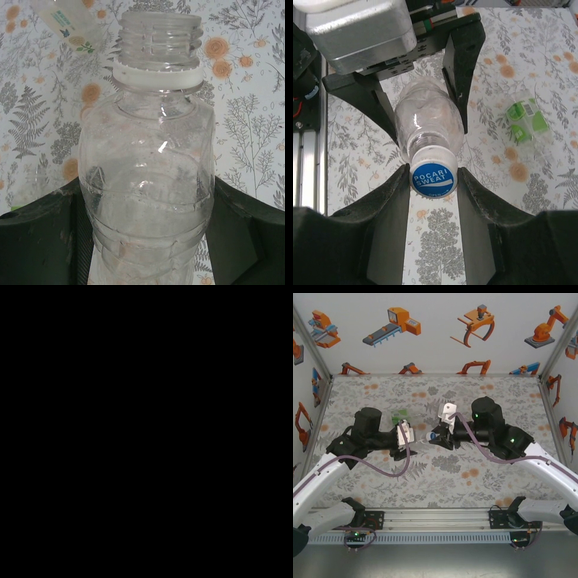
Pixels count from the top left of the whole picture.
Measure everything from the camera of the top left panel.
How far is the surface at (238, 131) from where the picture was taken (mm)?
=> About 347 mm.
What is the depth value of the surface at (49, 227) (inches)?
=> About 2.9 in.
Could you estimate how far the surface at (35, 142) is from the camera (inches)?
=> About 18.0 in.
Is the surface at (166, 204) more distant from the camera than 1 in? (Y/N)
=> Y.
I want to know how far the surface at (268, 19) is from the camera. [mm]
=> About 371 mm.
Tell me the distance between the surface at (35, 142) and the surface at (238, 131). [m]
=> About 0.373 m.
